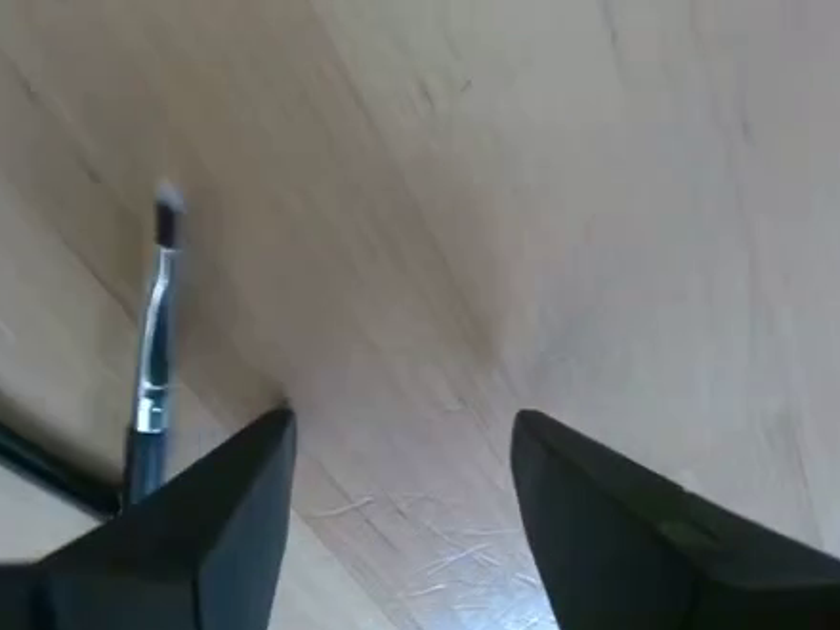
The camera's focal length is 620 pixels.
The thin black-handled makeup brush at (x=149, y=417) sits 4.4 cm from the gripper's fingertips.
